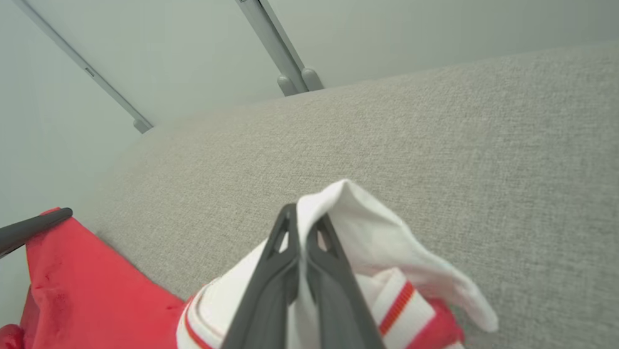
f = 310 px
[request] How much farther than the point at 602,346 is the point at 547,235 from the camera, in cm? A rough figure will do. Digits only.
[reply] 3
[request] How much farther than the point at 584,302 is the point at 263,24 from the camera, in cm? A rough figure will do. Digits only.
[reply] 49
[request] How much farther than the point at 587,241 is the point at 217,194 from the camera, in cm? A rough figure will do. Digits only.
[reply] 14
[request] What distance separates the point at 547,235 from the point at 453,248, in cm? A rough figure will do. Digits only.
[reply] 3
[request] what depth is the point at 453,248 at
Measure in cm. A rough figure will do. Digits only.
[reply] 13
[request] Distance between the point at 602,346 and the point at 217,194 please
Measure in cm. A rough figure will do. Digits only.
[reply] 23
[request] Can you estimate how far the point at 587,241 is from the point at 584,302, in cm? A rough figure will do. Digits only.
[reply] 2
